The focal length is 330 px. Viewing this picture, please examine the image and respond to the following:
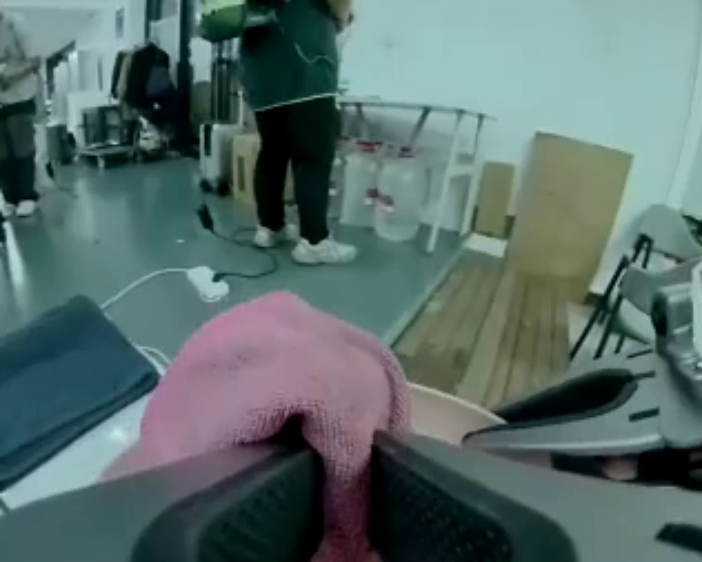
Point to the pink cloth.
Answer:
[274,372]

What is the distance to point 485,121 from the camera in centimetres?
201.5

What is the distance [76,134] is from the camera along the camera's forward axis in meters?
4.030

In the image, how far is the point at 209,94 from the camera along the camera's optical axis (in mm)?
3469

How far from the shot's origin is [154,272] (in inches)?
52.21

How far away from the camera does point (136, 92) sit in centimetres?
325.0

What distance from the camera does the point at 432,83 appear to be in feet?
6.838

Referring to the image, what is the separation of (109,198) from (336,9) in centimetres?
219.9

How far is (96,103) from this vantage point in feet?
13.037

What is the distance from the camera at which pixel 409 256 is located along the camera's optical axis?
5.898 feet

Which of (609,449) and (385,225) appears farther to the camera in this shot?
(385,225)

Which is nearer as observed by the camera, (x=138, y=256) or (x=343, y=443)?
(x=343, y=443)

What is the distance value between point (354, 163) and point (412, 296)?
99.3 centimetres

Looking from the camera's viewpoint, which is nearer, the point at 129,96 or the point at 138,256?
the point at 138,256

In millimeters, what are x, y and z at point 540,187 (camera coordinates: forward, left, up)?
(1944, -1209, 586)

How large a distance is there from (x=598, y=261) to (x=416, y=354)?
157.8 cm

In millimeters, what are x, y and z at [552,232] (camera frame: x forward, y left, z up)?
(1997, -1304, 310)

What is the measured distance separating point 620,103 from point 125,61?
492.8cm
